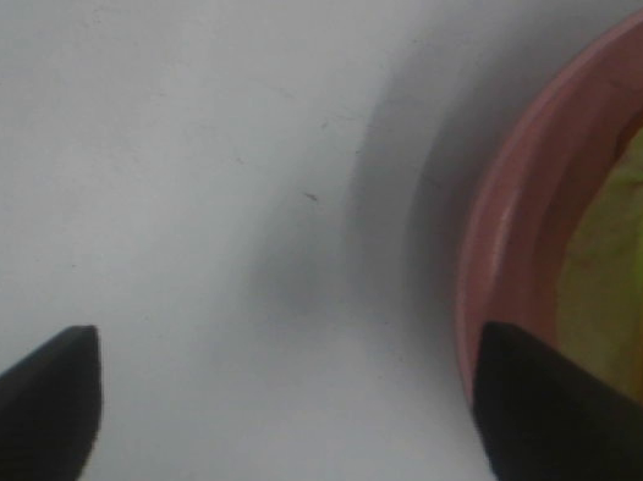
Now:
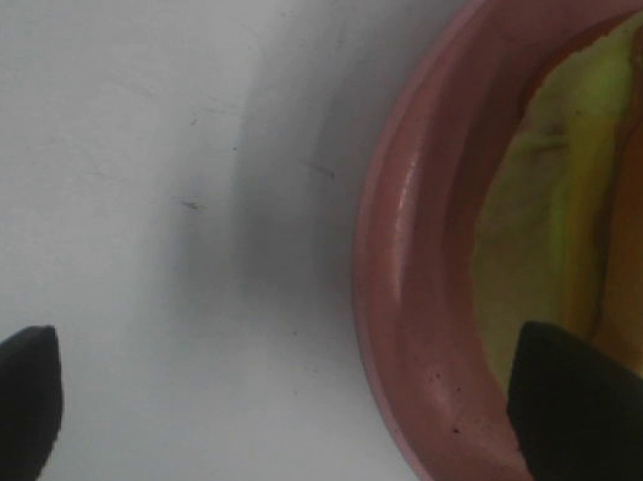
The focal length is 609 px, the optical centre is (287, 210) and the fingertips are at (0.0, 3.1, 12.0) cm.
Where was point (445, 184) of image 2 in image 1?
[542, 207]
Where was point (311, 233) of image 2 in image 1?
[413, 236]
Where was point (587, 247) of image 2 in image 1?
out of view
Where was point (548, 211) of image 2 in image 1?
[636, 239]
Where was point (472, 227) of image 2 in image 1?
[564, 247]
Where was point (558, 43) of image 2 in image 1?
out of view
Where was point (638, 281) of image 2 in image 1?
out of view
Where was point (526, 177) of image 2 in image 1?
[620, 207]
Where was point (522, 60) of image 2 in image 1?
[626, 104]
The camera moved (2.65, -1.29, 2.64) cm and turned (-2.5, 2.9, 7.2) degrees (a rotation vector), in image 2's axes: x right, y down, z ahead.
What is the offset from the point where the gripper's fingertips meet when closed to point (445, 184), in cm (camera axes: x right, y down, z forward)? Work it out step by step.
Match in image 1: (542, 207)
Lens distortion: small
Without the rotation = (542, 207) rotated by (2.5, -2.9, -7.2) degrees = (503, 151)
Parallax in x = 503 - 445 = 58 px
Pixels from centre = 503 - 287 = 216 px
Depth = (focal length * move right - pixels from centre * move ahead) / parallax = (609 * 2.65 - 216 * 2.64) / 58 = (1613.85 - 570.24) / 58 = 1043.61 / 58 = 18.0 cm
Right of the camera = (x - centre x) * depth / focal length = (445 - 287) * 18.0 / 609 = 4.7 cm
Down from the camera = (y - centre y) * depth / focal length = (184 - 210) * 18.0 / 609 = -0.8 cm
From the fingertips = (right, down, depth) - fingertips = (4.7, -0.8, 18.0) - (0.0, 3.1, 12.0) = (4.7, -3.9, 6.0) cm
Would closing now pinch that exact spot? no
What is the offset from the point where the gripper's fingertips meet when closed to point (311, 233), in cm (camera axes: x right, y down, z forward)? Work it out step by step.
Match in image 1: (413, 236)
Lens distortion: small
Without the rotation = (413, 236) rotated by (2.5, -2.9, -7.2) degrees = (382, 195)
Parallax in x = 382 - 311 = 71 px
Pixels from centre = 382 - 287 = 95 px
Depth = (focal length * move right - pixels from centre * move ahead) / parallax = (609 * 2.65 - 95 * 2.64) / 71 = (1613.85 - 250.8) / 71 = 1363.05 / 71 = 19.2 cm
Right of the camera = (x - centre x) * depth / focal length = (311 - 287) * 19.2 / 609 = 0.8 cm
Down from the camera = (y - centre y) * depth / focal length = (233 - 210) * 19.2 / 609 = 0.7 cm
From the fingertips = (right, down, depth) - fingertips = (0.8, 0.7, 19.2) - (0.0, 3.1, 12.0) = (0.8, -2.4, 7.2) cm
Would closing now pinch that exact spot? no
